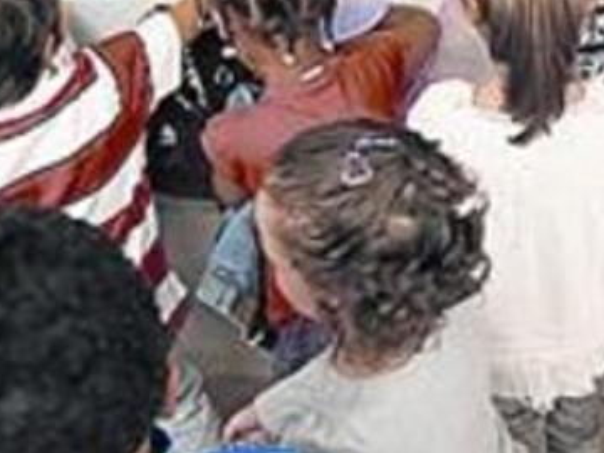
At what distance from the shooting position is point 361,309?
1.44 m

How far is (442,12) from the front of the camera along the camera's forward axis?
2.02 meters

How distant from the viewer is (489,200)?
1702 millimetres

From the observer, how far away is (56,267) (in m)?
1.15

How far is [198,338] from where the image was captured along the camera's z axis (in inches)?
100

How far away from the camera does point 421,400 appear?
1514mm

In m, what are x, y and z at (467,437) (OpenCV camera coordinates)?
(0.16, 0.21, 1.59)

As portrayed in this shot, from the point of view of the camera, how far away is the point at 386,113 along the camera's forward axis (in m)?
1.84

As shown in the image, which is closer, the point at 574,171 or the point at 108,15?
the point at 574,171

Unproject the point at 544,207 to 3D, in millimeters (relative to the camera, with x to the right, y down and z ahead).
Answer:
(255, -20, 1718)

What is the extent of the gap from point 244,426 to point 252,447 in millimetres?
252

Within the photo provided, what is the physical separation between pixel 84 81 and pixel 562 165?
548 millimetres

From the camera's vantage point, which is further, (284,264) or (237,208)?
(237,208)

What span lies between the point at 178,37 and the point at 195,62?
38 millimetres

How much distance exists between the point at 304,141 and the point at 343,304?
0.49 feet

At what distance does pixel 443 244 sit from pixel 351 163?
11 centimetres

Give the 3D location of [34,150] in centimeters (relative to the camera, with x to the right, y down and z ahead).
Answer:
(-29, -8, 183)

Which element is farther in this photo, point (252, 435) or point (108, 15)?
point (108, 15)

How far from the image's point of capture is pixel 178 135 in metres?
2.03

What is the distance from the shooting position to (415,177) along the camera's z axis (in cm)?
143

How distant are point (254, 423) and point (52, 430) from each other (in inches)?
19.1
